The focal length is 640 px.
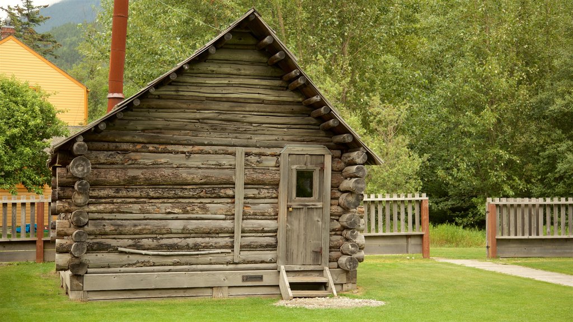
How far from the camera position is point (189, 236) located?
41.4 feet

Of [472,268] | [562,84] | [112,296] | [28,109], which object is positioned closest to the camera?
[112,296]

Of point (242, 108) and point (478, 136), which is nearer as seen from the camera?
point (242, 108)

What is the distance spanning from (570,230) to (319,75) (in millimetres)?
12245

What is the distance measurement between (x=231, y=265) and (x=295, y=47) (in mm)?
20165

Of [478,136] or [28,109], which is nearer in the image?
[28,109]

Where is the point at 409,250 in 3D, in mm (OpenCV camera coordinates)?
(3603, 2623, 18750)

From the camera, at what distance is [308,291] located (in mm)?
12766

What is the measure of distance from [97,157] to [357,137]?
199 inches

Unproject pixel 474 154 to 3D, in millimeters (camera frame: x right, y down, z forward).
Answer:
(9169, -314, 31359)

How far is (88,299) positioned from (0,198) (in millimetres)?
19767

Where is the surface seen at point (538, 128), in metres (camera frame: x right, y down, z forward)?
(12.01, -1.56, 30.66)

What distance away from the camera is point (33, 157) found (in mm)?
24984

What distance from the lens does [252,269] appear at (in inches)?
510

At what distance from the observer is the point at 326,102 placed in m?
12.6

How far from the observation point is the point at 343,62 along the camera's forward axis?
30.4 meters

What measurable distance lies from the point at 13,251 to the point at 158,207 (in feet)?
24.8

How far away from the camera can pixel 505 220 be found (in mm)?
19000

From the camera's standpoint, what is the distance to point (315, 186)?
13.2 metres

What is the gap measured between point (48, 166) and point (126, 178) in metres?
3.72

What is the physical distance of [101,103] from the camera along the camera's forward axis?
5853cm

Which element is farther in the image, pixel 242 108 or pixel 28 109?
pixel 28 109

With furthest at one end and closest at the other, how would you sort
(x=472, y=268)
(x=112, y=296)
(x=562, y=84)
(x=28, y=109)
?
(x=562, y=84)
(x=28, y=109)
(x=472, y=268)
(x=112, y=296)
